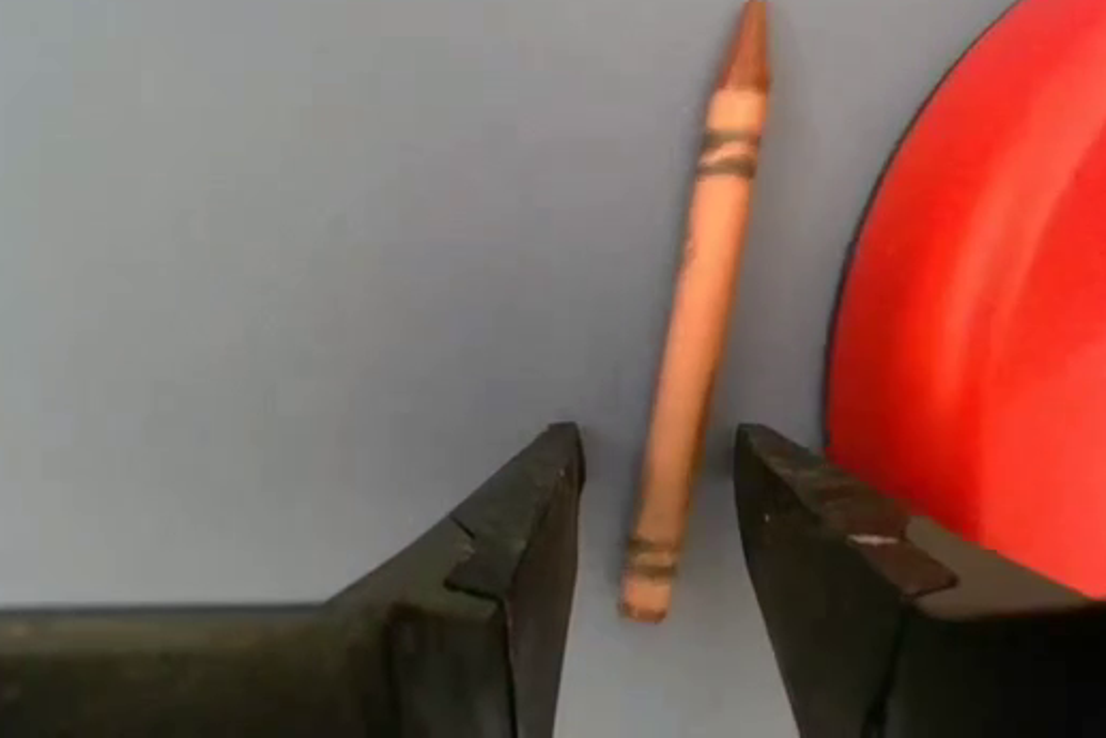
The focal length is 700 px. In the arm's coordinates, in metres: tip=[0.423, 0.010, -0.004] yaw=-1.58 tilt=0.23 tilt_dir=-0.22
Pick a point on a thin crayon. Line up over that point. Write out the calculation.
Thin crayon: pixel (698, 313)
Going straight down, the gripper lands at: (653, 473)
Gap right in the image ≈ 0.005 m
Gap up in the image ≈ 0.025 m
Image right, in the arm's axes = (cos(yaw), sin(yaw)) = (cos(-1.58), sin(-1.58)) = (-0.009, -1.000)
Image up, in the arm's axes = (-sin(yaw), cos(yaw)) = (1.000, -0.009)
Move = gap right * image right + gap up * image up = 0.005 * (-0.009, -1.000) + 0.025 * (1.000, -0.009) = (0.025, -0.005) m
Target = tip + move = (0.423, 0.010) + (0.025, -0.005) = (0.448, 0.005) m
Distance to move = sqrt(0.025^2 + (-0.005)^2) = 0.025 m
Lined up before moving (within 0.02 m)? 0.025 >= 0.02, so no
